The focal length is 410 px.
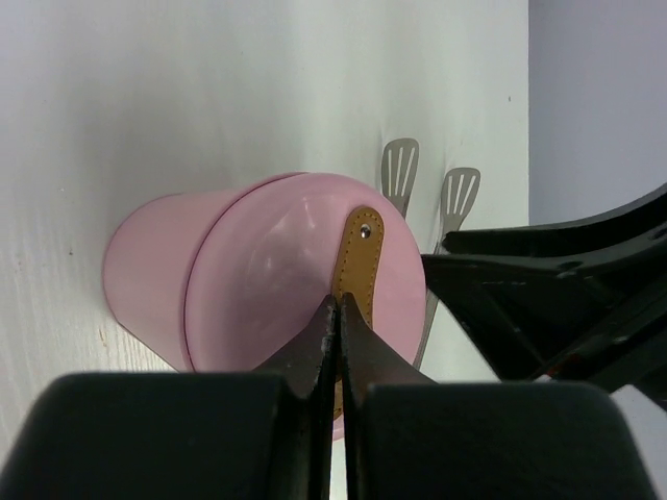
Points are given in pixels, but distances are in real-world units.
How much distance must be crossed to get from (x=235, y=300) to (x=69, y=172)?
0.164 m

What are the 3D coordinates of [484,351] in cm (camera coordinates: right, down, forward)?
(7.3, 5.0, 20.5)

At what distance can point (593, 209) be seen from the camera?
60.6 centimetres

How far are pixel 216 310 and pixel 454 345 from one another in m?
0.428

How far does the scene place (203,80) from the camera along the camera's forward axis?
27.5 cm

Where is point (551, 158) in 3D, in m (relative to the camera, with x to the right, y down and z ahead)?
(0.334, -0.146, 0.638)

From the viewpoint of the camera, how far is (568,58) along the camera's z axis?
23.56 inches

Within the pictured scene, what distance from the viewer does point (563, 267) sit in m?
0.169

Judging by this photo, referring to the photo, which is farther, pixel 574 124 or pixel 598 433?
pixel 574 124

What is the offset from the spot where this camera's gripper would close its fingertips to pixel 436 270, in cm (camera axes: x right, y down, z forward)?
(5.2, -0.9, 6.3)

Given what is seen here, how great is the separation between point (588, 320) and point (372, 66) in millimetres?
301

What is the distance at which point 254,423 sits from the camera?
0.032 meters

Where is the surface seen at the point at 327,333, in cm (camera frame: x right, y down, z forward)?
(-0.3, 2.1, 10.3)

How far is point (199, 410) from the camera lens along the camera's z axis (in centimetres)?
3.2

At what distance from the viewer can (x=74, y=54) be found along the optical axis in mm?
226

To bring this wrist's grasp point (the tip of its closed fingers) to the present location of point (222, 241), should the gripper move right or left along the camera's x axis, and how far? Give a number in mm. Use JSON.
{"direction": "left", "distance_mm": 36}

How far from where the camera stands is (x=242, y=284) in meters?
0.134

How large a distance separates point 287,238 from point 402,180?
0.256 metres

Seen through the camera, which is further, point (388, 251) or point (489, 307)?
point (489, 307)

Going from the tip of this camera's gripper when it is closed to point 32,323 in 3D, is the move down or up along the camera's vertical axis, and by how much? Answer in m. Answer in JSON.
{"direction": "down", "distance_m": 0.021}

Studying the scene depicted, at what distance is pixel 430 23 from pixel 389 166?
0.173 metres

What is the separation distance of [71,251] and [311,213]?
0.166 m

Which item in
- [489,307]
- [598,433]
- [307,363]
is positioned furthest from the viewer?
[489,307]

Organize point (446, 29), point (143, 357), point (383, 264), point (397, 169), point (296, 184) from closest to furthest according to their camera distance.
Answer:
point (296, 184) → point (383, 264) → point (143, 357) → point (397, 169) → point (446, 29)

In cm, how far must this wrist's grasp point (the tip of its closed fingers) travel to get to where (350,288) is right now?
1.1

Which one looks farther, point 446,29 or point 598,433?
point 446,29

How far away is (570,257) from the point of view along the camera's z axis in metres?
0.176
